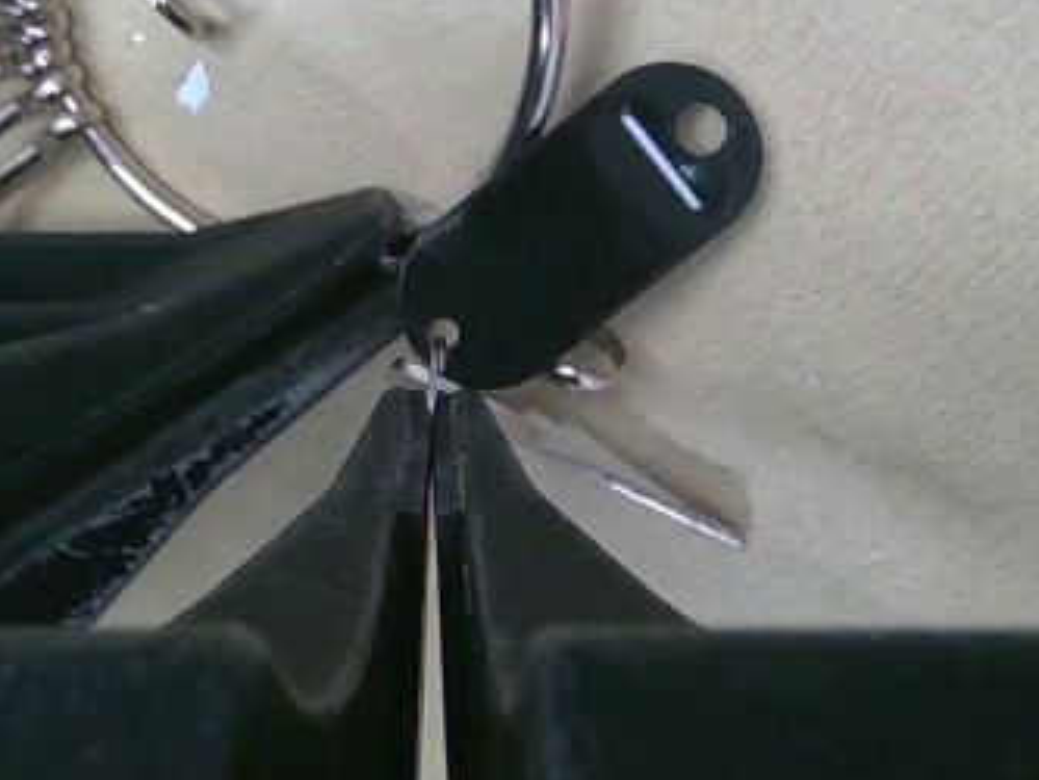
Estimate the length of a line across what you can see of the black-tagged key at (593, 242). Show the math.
Actual span ≈ 2.1 cm
Edges: (524, 156), (635, 295)
Span in pixels = √((635 - 524)² + (295 - 156)²) = 178 px
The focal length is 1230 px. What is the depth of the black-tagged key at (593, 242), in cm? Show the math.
Distance from the camera = focal length × actual span / span in pixels = 1230 × 2.1 / 178 = 14.5 cm
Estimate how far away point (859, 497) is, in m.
0.157
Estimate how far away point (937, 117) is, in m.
0.139
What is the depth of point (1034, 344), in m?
0.143
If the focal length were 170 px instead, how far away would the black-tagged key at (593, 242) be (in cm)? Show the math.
Distance from the camera = focal length × actual span / span in pixels = 170 × 2.1 / 178 = 2.0 cm
